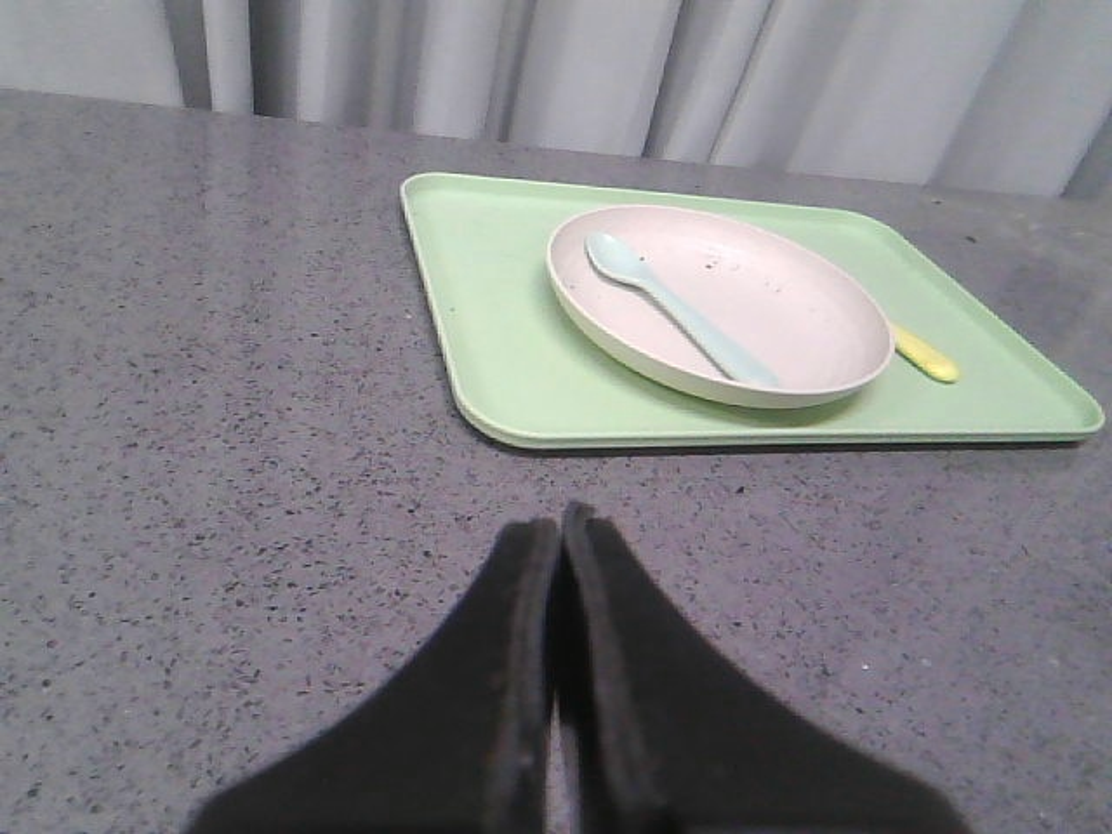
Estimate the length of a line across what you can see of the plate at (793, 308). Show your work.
Actual size ≈ 19.2 cm
Opposite edges: (548, 251), (887, 365)
Size in the image = √((887 − 548)² + (365 − 251)²) = 358 px
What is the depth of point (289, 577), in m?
0.296
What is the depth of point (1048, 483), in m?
0.440
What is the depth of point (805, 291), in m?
0.530
